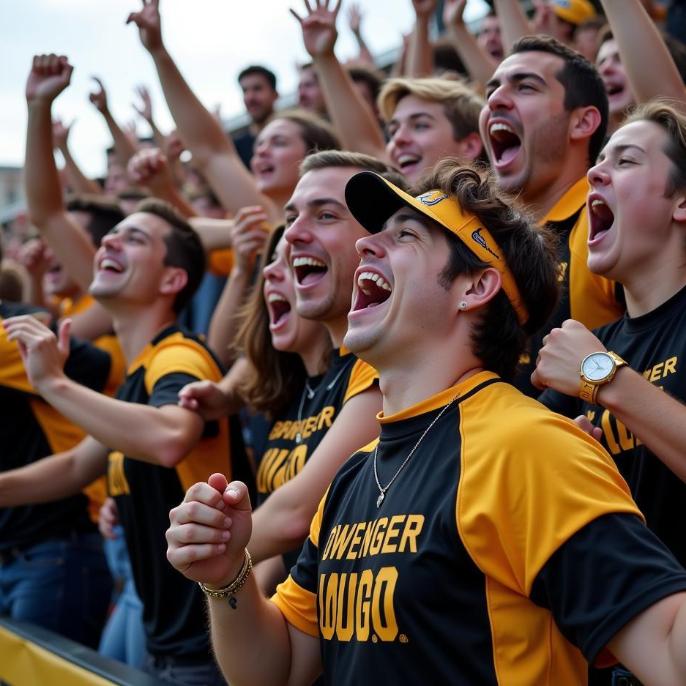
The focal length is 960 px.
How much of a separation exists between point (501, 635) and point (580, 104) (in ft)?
7.39

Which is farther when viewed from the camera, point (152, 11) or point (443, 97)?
point (152, 11)

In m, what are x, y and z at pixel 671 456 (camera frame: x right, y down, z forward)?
(0.71, 0.24, 2.05)

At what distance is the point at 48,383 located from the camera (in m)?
3.42

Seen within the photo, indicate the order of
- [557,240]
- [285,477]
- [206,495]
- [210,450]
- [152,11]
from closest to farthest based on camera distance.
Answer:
[206,495] → [557,240] → [285,477] → [210,450] → [152,11]

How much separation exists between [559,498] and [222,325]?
3143 millimetres

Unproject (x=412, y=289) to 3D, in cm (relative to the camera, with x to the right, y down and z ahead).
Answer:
(15, -12, 210)

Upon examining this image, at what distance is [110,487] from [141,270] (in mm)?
952

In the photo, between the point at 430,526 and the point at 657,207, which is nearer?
the point at 430,526

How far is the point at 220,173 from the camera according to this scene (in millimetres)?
4970

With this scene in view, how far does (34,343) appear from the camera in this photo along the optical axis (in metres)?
3.45

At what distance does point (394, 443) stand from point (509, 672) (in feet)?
1.83

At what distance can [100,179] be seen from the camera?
31.1 feet

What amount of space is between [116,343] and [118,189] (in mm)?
3160

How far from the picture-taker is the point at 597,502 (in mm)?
1558

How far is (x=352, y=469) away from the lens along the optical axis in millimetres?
2190

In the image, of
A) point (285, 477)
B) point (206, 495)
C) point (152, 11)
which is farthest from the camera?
point (152, 11)

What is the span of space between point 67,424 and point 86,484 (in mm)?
510

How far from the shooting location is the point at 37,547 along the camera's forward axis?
446 centimetres

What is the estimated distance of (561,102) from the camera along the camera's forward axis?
335 cm

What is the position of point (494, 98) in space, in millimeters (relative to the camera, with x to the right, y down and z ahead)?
(531, -857, 3349)

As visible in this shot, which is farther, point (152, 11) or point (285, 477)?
point (152, 11)

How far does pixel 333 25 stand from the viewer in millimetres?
4274
